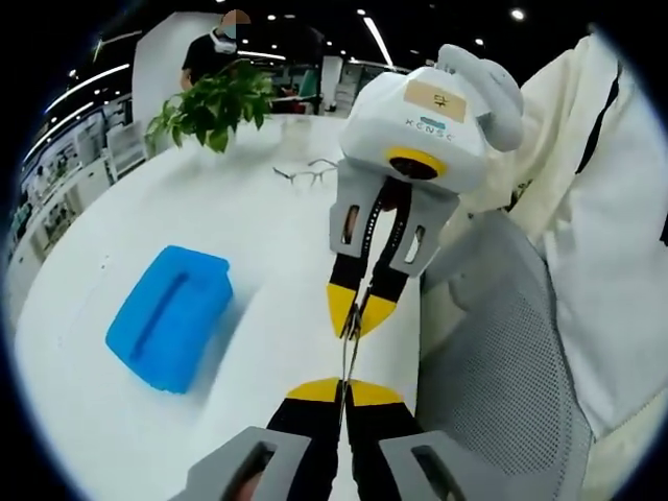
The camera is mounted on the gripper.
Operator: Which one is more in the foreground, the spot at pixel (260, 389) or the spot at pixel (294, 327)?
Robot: The nearer one is the spot at pixel (260, 389).
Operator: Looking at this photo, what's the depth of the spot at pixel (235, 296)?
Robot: About 261 millimeters.
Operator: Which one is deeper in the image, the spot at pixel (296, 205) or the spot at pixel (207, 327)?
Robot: The spot at pixel (296, 205) is further away.
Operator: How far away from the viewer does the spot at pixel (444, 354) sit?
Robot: Estimated at 275 millimeters.
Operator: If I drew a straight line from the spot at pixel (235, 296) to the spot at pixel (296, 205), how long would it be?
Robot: 234 millimeters or so.
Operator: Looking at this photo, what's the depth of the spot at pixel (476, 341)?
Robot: Its depth is about 237 millimeters.
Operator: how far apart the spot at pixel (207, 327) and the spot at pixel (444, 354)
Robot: Approximately 307 millimeters.
